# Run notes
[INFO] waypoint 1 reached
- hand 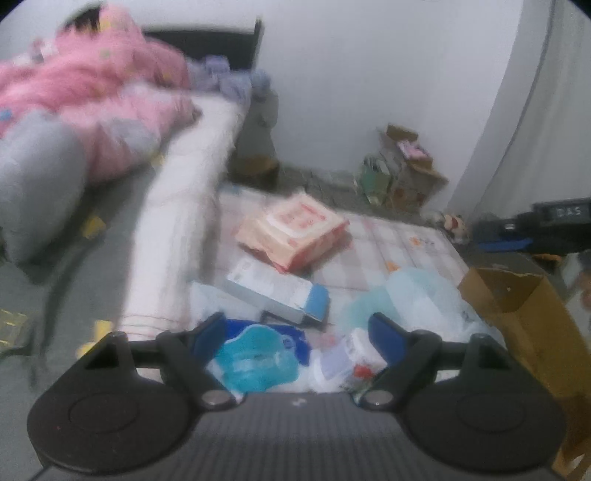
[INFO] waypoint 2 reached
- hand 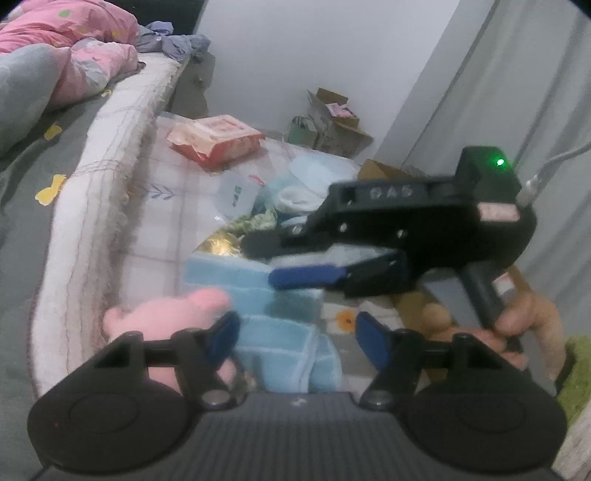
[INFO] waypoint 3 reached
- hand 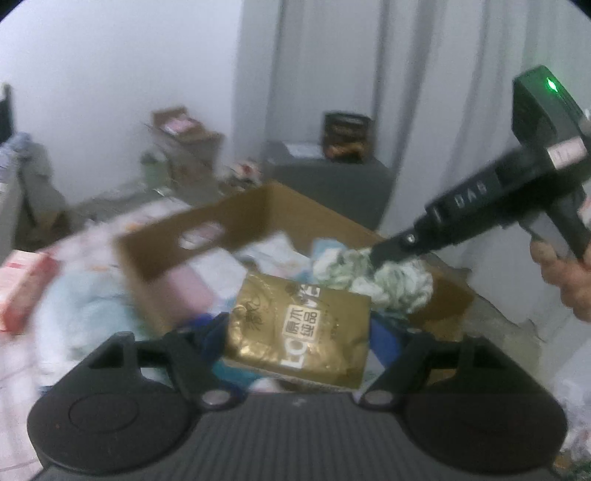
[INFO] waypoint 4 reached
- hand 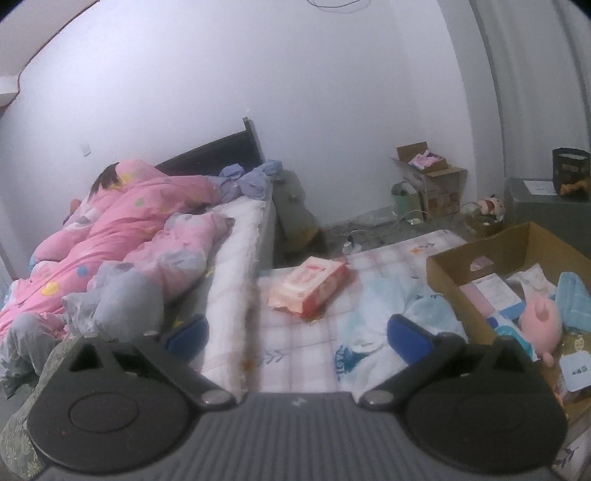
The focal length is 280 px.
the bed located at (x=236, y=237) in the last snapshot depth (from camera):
1.0 m
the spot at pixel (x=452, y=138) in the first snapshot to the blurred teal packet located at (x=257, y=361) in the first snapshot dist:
1.8 m
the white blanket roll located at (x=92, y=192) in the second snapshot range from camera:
0.2 m
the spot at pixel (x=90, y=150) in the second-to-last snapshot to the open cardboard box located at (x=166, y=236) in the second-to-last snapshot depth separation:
1.0 m
